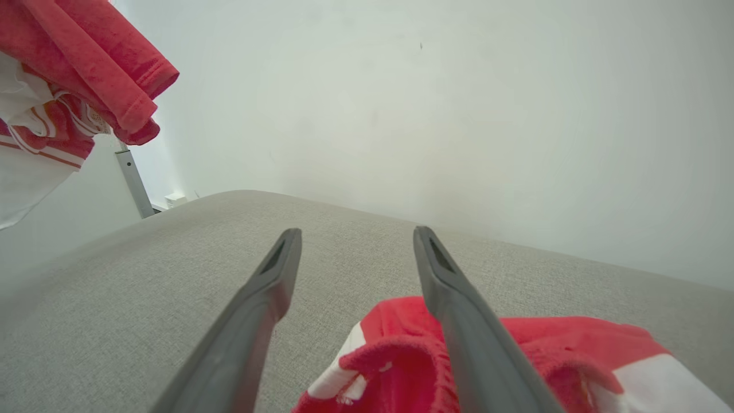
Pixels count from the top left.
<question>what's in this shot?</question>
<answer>A wrist view of two grey gripper fingers over red and white fabric on a grey surface, with more red and white fabric at the upper left and a pale wall behind.</answer>
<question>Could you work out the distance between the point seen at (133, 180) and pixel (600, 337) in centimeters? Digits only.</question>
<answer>128.0</answer>
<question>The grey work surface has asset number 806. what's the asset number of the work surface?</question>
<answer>Asset number 806</answer>
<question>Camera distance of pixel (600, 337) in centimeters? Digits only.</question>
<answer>12.5</answer>
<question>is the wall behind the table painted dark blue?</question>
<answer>No, the wall is plain white.</answer>
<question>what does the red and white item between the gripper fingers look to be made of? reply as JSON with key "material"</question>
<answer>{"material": "fabric"}</answer>
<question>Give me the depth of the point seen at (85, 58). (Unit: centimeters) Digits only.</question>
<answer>23.6</answer>
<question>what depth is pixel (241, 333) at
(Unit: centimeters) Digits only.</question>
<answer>6.9</answer>
